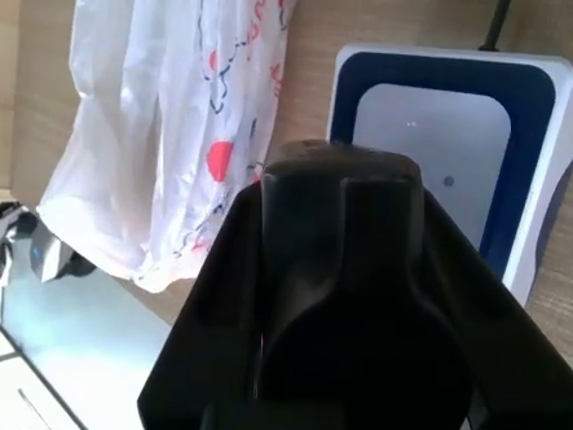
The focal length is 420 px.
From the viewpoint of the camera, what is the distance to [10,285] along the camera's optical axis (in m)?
2.562

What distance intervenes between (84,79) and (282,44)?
0.218 meters

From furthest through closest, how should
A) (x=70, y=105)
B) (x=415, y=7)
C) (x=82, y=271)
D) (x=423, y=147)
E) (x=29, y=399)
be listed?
(x=29, y=399), (x=82, y=271), (x=70, y=105), (x=415, y=7), (x=423, y=147)

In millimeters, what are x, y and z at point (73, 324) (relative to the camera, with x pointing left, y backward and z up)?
(1039, -2061, -533)

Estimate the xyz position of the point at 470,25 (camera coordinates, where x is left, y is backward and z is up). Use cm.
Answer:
(-9.3, -21.2, 9.6)

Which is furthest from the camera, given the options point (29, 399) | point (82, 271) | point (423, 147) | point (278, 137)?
point (29, 399)

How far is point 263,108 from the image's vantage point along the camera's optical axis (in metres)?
0.270

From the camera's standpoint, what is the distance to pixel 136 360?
1.716m

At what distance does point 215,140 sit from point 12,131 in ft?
1.654

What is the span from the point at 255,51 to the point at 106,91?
197 mm

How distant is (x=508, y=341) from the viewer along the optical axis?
76 millimetres

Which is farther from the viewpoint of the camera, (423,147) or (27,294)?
(27,294)

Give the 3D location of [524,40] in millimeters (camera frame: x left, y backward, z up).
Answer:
(-113, -197, 82)

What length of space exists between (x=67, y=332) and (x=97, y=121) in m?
2.044

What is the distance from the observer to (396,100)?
0.557 feet

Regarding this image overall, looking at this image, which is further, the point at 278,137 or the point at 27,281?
the point at 27,281

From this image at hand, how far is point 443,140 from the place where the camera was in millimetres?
159

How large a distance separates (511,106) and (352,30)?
13.9 cm

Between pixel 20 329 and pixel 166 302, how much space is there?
262.4 centimetres

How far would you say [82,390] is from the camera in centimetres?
201.0

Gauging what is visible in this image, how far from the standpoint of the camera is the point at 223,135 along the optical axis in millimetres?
253

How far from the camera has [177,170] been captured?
259 millimetres

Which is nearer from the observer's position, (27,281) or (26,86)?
(26,86)
